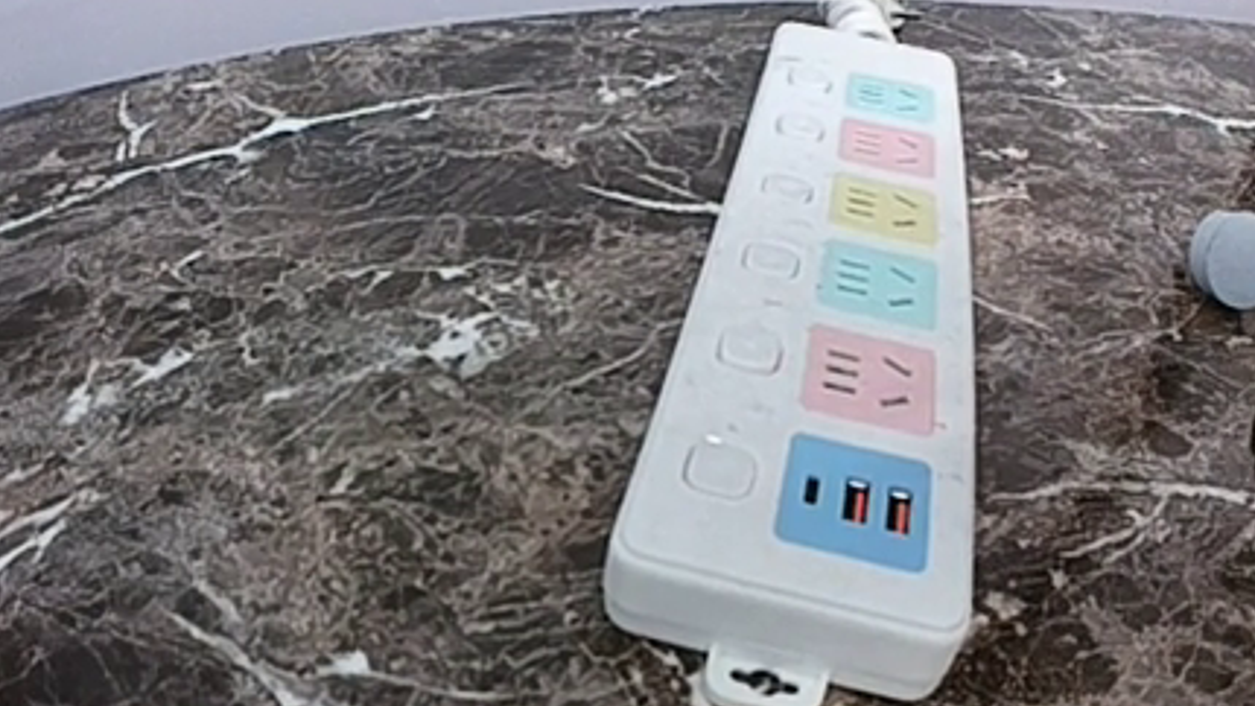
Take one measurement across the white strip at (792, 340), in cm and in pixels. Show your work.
Actual span ≈ 7.7 cm
Endpoints: (689, 307), (972, 399)
Span in the image = sqrt((972 - 689)^2 + (399 - 307)^2) = 298 px
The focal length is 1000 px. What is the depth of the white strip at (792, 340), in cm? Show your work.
Depth = focal length * actual span / span in the image = 1000 * 7.7 / 298 = 25.8 cm
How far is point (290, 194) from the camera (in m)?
0.354
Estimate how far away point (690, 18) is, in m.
0.465
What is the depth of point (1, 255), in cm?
33.7
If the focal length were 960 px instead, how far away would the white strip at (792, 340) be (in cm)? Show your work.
Depth = focal length * actual span / span in the image = 960 * 7.7 / 298 = 24.8 cm
